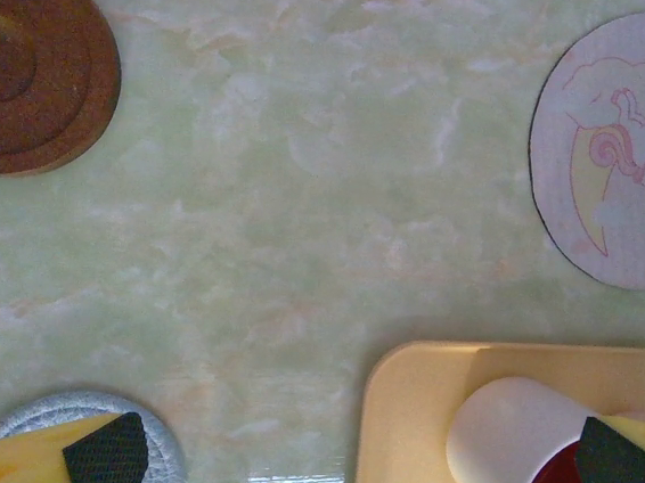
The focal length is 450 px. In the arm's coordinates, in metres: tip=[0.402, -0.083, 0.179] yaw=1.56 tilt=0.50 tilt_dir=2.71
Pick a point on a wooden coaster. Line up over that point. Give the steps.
Wooden coaster: at (54, 56)
Where the gripper would land: (298, 305)
Error right in the image ≈ -0.118 m
Error up in the image ≈ 0.124 m
Image right, in the arm's axes = (cos(yaw), sin(yaw)) = (cos(1.56), sin(1.56)) = (0.011, 1.000)
Image up, in the arm's axes = (-sin(yaw), cos(yaw)) = (-1.000, 0.011)
Move = error right * image right + error up * image up = -0.118 * (0.011, 1.000) + 0.124 * (-1.000, 0.011) = (-0.125, -0.117) m
Goal = tip + move = (0.402, -0.083) + (-0.125, -0.117) = (0.277, -0.200) m
Length of the move = sqrt((-0.125)^2 + (-0.117)^2) = 0.171 m
Lined up to begin with (within 0.02 m)? 0.171 >= 0.02, so no
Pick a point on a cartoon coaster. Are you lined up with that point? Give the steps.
Cartoon coaster: at (623, 150)
Where the gripper would land: (298, 305)
Error right in the image ≈ 0.209 m
Error up in the image ≈ 0.097 m
Image right, in the arm's axes = (cos(yaw), sin(yaw)) = (cos(1.56), sin(1.56)) = (0.011, 1.000)
Image up, in the arm's axes = (-sin(yaw), cos(yaw)) = (-1.000, 0.011)
Move = error right * image right + error up * image up = 0.209 * (0.011, 1.000) + 0.097 * (-1.000, 0.011) = (-0.095, 0.210) m
Goal = tip + move = (0.402, -0.083) + (-0.095, 0.210) = (0.307, 0.127) m
Length of the move = sqrt((-0.095)^2 + 0.210^2) = 0.230 m
Lined up (within 0.02 m)? 0.230 >= 0.02, so no
